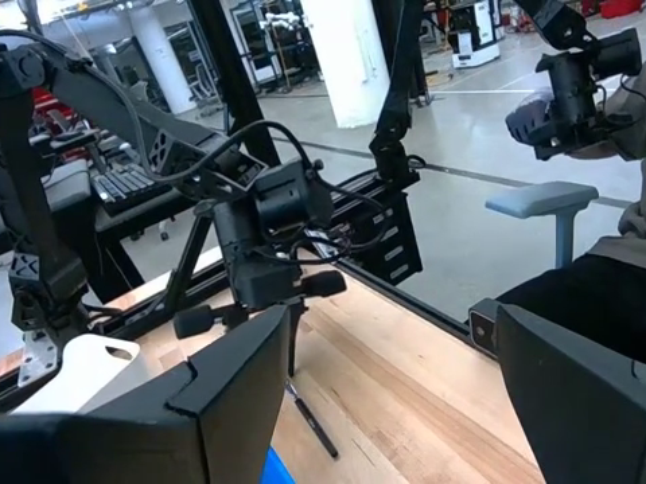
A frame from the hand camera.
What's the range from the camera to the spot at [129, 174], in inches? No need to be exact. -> About 50 in.
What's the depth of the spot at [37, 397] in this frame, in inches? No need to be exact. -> About 20 in.
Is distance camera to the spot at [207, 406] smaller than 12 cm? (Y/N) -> Y.
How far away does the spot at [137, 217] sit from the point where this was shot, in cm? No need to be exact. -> About 108 cm.
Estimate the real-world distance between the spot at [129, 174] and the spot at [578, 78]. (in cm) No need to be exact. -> About 115 cm.
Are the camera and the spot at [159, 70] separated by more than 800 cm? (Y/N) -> N.
